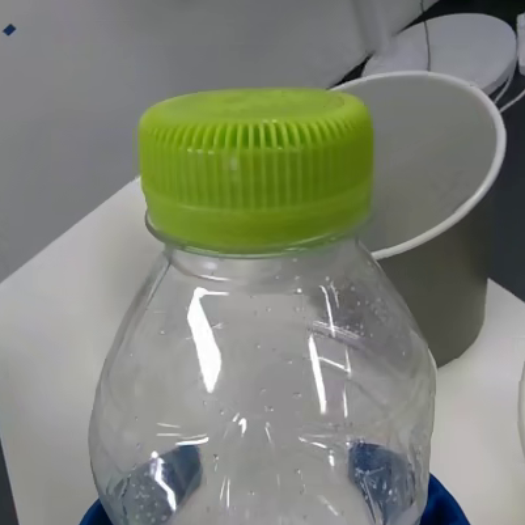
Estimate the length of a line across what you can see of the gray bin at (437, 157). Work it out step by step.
Actual span ≈ 26.6 cm
Opposite edges: (415, 73), (460, 353)
Span in the image = √((460 − 415)² + (353 − 73)²) = 284 px
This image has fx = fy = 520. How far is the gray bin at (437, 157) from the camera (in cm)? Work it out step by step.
Distance from the camera = focal length × actual span ÷ span in the image = 520 × 26.6 ÷ 284 = 48.7 cm
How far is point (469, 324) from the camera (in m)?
0.478
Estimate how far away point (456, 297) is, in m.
0.422
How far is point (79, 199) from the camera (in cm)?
175.8
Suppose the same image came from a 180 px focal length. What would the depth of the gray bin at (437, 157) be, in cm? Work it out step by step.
Distance from the camera = focal length × actual span ÷ span in the image = 180 × 26.6 ÷ 284 = 16.9 cm
